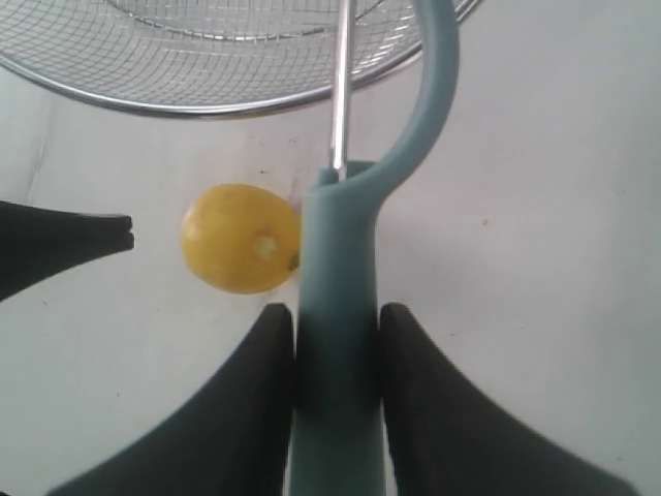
Q1. Along the viewing direction, how far away is the spot at pixel column 650, row 415 in m? Answer in JSON.
A1. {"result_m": 0.244}

Q2. For the spot at pixel column 353, row 117 and the spot at pixel column 86, row 425, whose distance to the camera is larger? Answer in JSON.
A2. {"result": "spot at pixel column 86, row 425"}

Q3. Pick the farther one: the spot at pixel column 105, row 60 or the spot at pixel column 339, row 258. Answer in JSON.
A3. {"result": "spot at pixel column 105, row 60"}

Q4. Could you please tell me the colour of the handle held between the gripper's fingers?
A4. Muted teal or grey-green

Q5. How far does the camera sit from the lemon at pixel column 241, row 239 in m? Answer in JSON.
A5. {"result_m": 0.249}

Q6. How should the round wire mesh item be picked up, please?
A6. Grip it by its sturdy metal rim rather than pressing on the fine mesh, which could bend.

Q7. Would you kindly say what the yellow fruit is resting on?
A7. A pale, whitish surface

